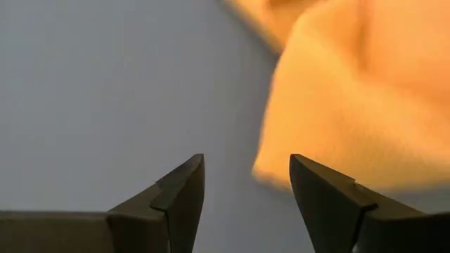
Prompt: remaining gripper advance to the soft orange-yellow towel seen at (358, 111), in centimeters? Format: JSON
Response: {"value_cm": 3.1}

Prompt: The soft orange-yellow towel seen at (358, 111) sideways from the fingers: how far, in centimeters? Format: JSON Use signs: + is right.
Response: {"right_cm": 6.7}

